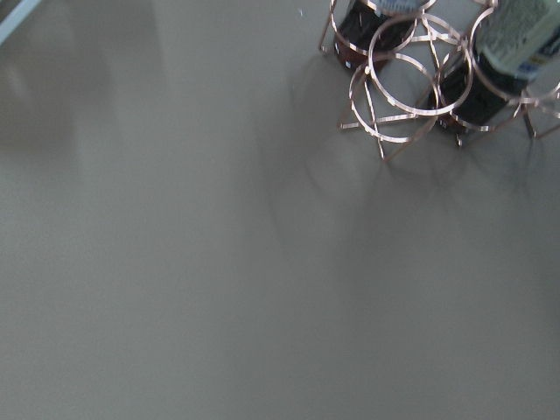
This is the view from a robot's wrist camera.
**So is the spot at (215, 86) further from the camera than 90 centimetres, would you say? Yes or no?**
No

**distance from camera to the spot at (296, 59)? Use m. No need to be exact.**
Roughly 0.44 metres

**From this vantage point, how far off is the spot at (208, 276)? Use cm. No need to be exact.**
Roughly 39 centimetres

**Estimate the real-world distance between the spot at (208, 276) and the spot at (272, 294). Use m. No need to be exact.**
Roughly 0.06 metres

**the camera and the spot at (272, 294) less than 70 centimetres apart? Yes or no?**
Yes

